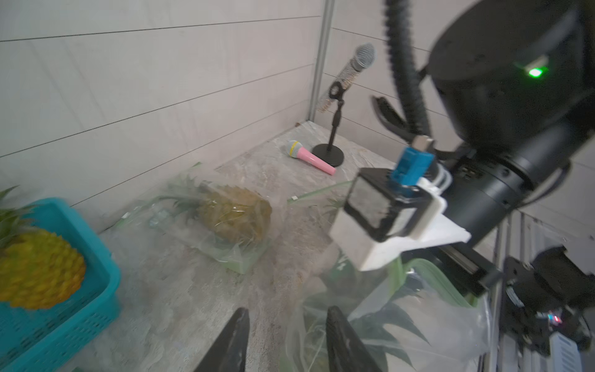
the pineapple near 46,266 horizontal side vs hand - left
the basket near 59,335 horizontal side vs hand - left
the pineapple near 46,266 along-axis offset from the fingertips - 16.9 centimetres
tool-frame up/down offset to the basket - down by 15.7 centimetres
approach-axis distance from the gripper tips to the basket - 8.4 centimetres
